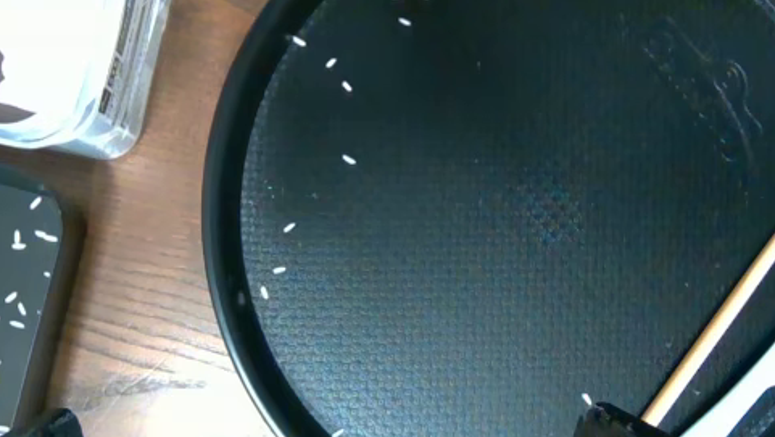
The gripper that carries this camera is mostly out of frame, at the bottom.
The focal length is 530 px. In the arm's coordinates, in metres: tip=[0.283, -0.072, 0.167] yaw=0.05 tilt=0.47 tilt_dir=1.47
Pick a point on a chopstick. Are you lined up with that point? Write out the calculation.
Chopstick: pixel (769, 255)
Spot straight below the gripper: (302, 319)
Error right in the image ≈ 0.249 m
Error up in the image ≈ 0.035 m
Image right, in the arm's axes = (cos(yaw), sin(yaw)) = (cos(0.05), sin(0.05)) = (0.999, 0.050)
Image up, in the arm's axes = (-sin(yaw), cos(yaw)) = (-0.050, 0.999)
Move = error right × image right + error up × image up = 0.249 × (0.999, 0.050) + 0.035 × (-0.050, 0.999) = (0.247, 0.047) m
Target = tip + move = (0.283, -0.072) + (0.247, 0.047) = (0.530, -0.025) m
Distance to move = √(0.247² + 0.047²) = 0.251 m
Lined up (within 0.02 m)? 0.251 ≥ 0.02, so no
